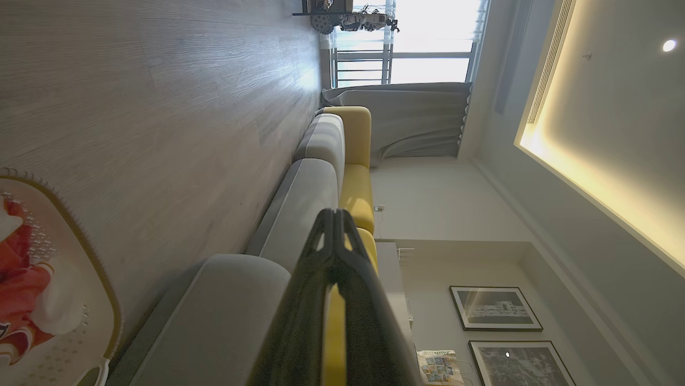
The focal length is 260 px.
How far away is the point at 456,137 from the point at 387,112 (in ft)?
4.165

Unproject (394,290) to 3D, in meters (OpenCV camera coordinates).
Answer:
(0.406, 0.795, 1.984)

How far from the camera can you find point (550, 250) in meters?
2.588

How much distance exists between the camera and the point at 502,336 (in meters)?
2.069

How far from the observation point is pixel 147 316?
1.980 feet

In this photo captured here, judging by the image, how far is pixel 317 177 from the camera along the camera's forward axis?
161.2 centimetres

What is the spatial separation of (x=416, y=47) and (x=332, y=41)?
121.2cm

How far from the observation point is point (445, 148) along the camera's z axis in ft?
13.886

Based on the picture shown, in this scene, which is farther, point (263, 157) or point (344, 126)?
point (344, 126)

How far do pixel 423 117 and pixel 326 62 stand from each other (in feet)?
5.302

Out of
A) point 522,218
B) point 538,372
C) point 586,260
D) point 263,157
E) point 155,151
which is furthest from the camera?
point 522,218

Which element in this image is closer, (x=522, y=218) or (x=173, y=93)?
(x=173, y=93)

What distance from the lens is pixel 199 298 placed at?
56.4 cm

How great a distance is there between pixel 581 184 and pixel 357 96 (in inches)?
107.59

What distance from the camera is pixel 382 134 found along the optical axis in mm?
3890

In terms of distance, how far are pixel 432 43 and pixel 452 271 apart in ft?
10.021

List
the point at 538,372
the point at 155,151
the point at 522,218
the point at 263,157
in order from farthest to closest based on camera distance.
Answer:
1. the point at 522,218
2. the point at 538,372
3. the point at 263,157
4. the point at 155,151

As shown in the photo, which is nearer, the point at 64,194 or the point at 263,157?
the point at 64,194

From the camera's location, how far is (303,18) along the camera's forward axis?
238.1 centimetres

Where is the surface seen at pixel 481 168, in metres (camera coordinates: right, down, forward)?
(2.254, -0.273, 4.182)

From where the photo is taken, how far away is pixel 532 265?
8.601 ft

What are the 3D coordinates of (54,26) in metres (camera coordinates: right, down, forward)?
(-0.466, -0.258, 0.396)

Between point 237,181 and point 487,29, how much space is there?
13.193 ft
